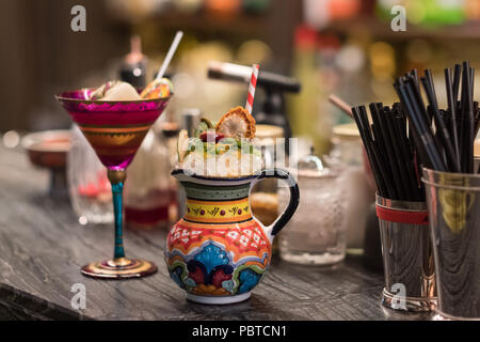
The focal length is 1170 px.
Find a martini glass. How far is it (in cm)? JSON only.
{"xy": [115, 155], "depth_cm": 121.6}
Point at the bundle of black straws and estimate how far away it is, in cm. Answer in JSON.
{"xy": [389, 152], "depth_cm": 110.1}
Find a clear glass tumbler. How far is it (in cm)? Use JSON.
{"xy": [316, 220], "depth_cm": 127.7}
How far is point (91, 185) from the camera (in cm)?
152.4
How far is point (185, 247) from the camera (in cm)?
111.1
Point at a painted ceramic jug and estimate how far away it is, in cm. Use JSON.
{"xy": [223, 237], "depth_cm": 110.9}
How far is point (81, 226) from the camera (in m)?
1.46
